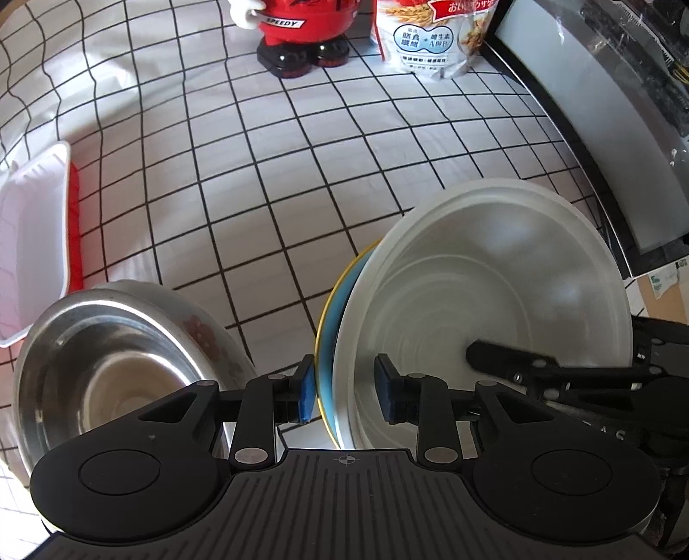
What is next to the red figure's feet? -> A printed food bag is to the right of the red figure's feet.
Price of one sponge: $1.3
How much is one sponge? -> $1.3
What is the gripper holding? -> The rims of the nested bowls
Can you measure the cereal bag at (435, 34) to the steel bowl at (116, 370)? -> Roughly 39.0 cm
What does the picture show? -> A black robot gripper reaches over a table with a grid-patterned cloth, where there are bowls, a tray, a snack bag and a red figure.
